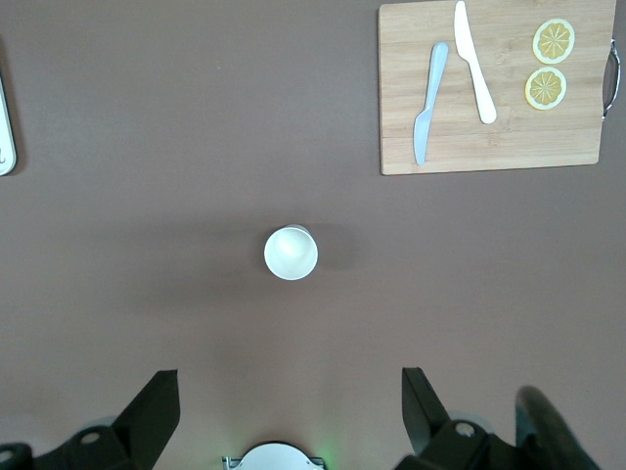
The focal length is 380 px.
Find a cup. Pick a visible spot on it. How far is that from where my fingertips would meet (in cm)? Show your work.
Where the fingertips would meet: at (290, 374), depth ≈ 16.4 cm
Cup: at (290, 247), depth ≈ 58.4 cm
Forward = object depth - fingertip depth = 58.4 - 16.4 = 42.0 cm
Right of the fingertips ≈ -2.8 cm
Down from the fingertips ≈ -4.3 cm
Distance = sqrt(forward^2 + right^2 + down^2) = sqrt(42.0^2 + (-2.8)^2 + (-4.3)^2) = 42.3 cm
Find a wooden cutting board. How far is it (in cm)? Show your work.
Location: (526, 137)
Opposite edges: (380, 88), (601, 83)
Size in pixels = sqrt((601 - 380)^2 + (88 - 83)^2) = 221 px
True size ≈ 32.8 cm
Depth = focal length * true size / size in pixels = 380 * 32.8 / 221 = 56.4 cm
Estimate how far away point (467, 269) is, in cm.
62.3
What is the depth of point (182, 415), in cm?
68.7
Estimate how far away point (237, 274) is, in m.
0.630
